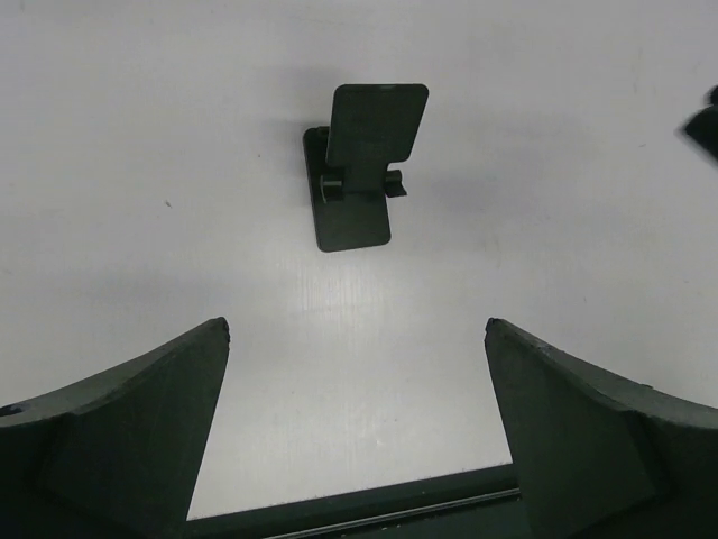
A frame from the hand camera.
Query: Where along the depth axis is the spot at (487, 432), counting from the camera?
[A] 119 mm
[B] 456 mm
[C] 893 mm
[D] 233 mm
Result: B
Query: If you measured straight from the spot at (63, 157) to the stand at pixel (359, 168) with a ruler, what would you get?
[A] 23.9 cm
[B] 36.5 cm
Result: A
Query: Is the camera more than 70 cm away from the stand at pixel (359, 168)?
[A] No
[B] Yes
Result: A
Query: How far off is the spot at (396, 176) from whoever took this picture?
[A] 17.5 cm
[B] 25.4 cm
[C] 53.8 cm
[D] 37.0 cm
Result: D
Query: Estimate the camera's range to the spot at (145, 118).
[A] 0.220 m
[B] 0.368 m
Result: B
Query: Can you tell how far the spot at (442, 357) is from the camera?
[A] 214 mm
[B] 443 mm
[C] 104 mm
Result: B
